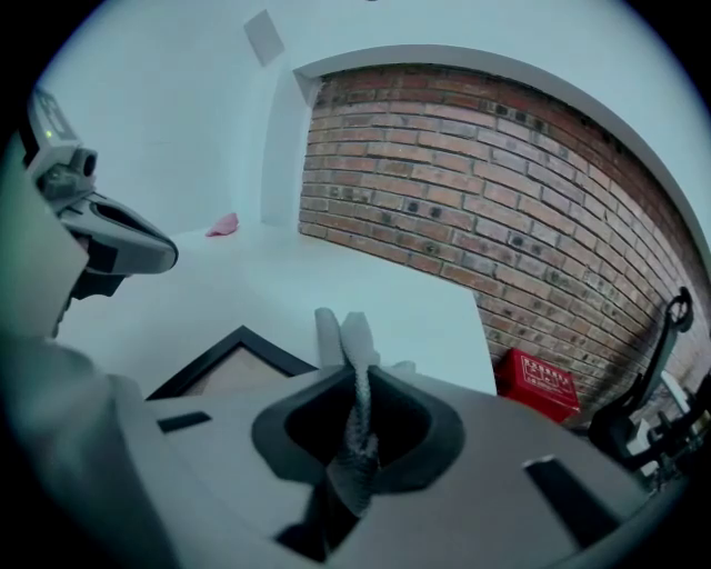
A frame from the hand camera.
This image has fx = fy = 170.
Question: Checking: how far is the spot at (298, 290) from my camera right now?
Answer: It's roughly 0.229 metres from the lens.

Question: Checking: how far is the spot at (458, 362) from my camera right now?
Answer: It's roughly 0.157 metres from the lens.

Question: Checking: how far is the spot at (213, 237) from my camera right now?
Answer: It's roughly 0.371 metres from the lens.

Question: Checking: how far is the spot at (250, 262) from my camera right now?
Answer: It's roughly 0.278 metres from the lens.

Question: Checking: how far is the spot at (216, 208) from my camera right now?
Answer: It's roughly 0.515 metres from the lens.

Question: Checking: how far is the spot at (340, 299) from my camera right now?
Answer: It's roughly 0.229 metres from the lens.

